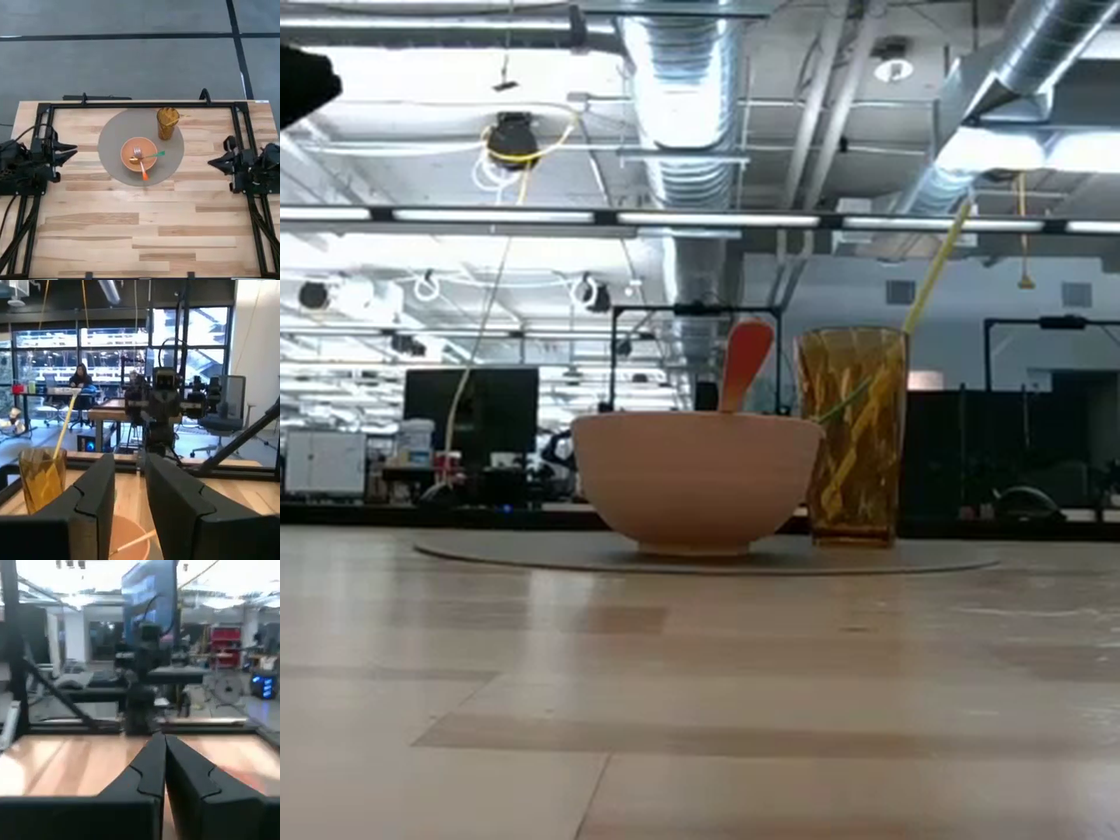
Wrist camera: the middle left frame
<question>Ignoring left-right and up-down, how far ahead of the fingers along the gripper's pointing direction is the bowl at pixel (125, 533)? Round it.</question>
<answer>about 21 centimeters</answer>
